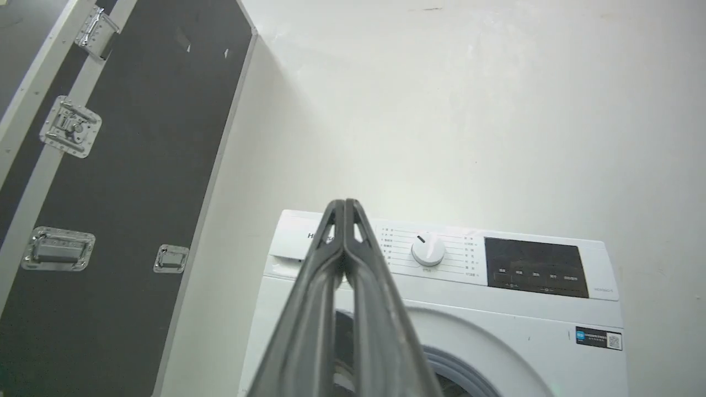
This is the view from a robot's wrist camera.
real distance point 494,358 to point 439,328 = 9.2 cm
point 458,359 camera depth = 41.9 cm
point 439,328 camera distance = 43.2 cm
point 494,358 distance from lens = 41.0 cm
